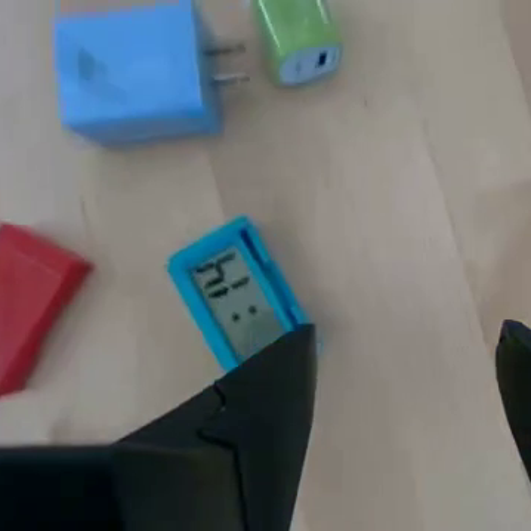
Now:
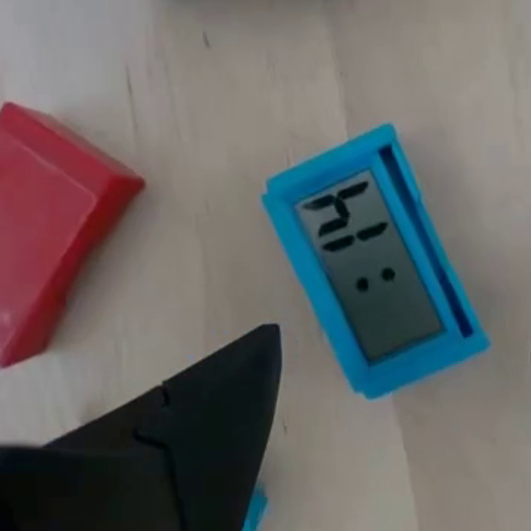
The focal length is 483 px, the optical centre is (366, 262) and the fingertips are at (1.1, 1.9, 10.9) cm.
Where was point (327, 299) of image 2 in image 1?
[213, 329]
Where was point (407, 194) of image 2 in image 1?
[259, 258]
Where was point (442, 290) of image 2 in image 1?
[290, 317]
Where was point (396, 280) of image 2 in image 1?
[257, 313]
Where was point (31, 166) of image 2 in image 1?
[18, 261]
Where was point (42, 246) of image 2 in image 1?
[24, 312]
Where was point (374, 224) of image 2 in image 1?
[241, 278]
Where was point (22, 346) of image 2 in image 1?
[9, 382]
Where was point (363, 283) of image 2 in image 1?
[236, 316]
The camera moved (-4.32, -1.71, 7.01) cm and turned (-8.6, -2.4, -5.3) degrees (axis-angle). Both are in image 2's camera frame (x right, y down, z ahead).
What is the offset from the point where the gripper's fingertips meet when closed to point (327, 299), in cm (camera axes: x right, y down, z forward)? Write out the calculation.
Match in image 1: (213, 329)
Lens distortion: small
Without the rotation = (213, 329) rotated by (8.6, 2.4, 5.3) degrees = (234, 243)
Shift in x = 234 − 327 = -93 px
Pixels from centre = 234 − 366 = -132 px
Depth = (focal length × move right − pixels from centre × move ahead) ÷ shift = (483 × (-4.32) − (-132) × 7.01) ÷ (-93) = (-2086.56 − (-925.32)) ÷ (-93) = -1161.24 ÷ (-93) = 12.5 cm
Right of the camera = (x − centre x) × depth ÷ focal length = (327 − 366) × 12.5 ÷ 483 = -1.0 cm
Down from the camera = (y − centre y) × depth ÷ focal length = (299 − 262) × 12.5 ÷ 483 = 1.0 cm
Offset = (right, down, depth) − fingertips = (-1.0, 1.0, 12.5) − (1.1, 1.9, 10.9) = (-2.1, -0.9, 1.6) cm
Between the fingers? no
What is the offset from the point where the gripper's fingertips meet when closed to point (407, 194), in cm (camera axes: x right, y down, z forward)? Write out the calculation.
Match in image 1: (259, 258)
Lens distortion: small
Without the rotation = (259, 258) rotated by (8.6, 2.4, 5.3) degrees = (283, 176)
Shift in x = 283 − 407 = -124 px
Pixels from centre = 283 − 366 = -83 px
Depth = (focal length × move right − pixels from centre × move ahead) ÷ shift = (483 × (-4.32) − (-83) × 7.01) ÷ (-124) = (-2086.56 − (-581.83)) ÷ (-124) = -1504.73 ÷ (-124) = 12.1 cm
Right of the camera = (x − centre x) × depth ÷ focal length = (407 − 366) × 12.1 ÷ 483 = 1.0 cm
Down from the camera = (y − centre y) × depth ÷ focal length = (194 − 262) × 12.1 ÷ 483 = -1.7 cm
Offset = (right, down, depth) − fingertips = (1.0, -1.7, 12.1) − (1.1, 1.9, 10.9) = (-0.1, -3.6, 1.2) cm
Between the fingers? no
